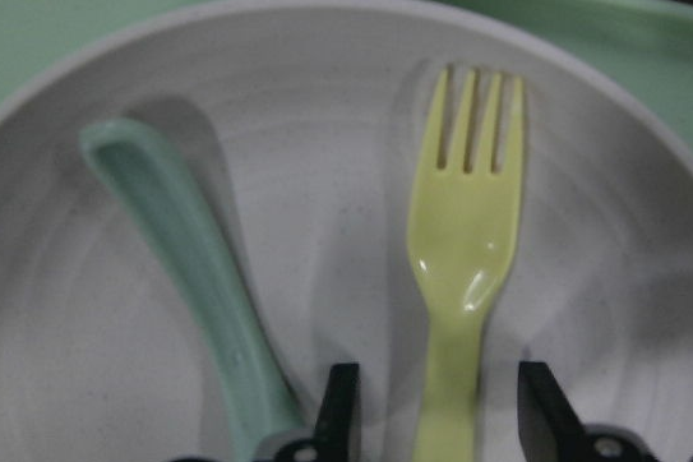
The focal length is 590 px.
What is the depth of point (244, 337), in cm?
14.5
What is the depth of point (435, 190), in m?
0.135
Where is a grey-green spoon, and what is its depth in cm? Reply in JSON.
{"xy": [194, 259], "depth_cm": 13.9}
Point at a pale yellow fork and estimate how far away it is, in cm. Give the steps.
Location: (463, 249)
Edge pixels: (414, 275), (501, 287)
Span in pixels = √((501 − 414)² + (287 − 275)²) = 88 px
Actual span ≈ 2.1 cm
Distance = focal length × actual span ÷ span in pixels = 590 × 2.1 ÷ 88 = 14.1 cm
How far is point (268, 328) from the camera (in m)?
0.149
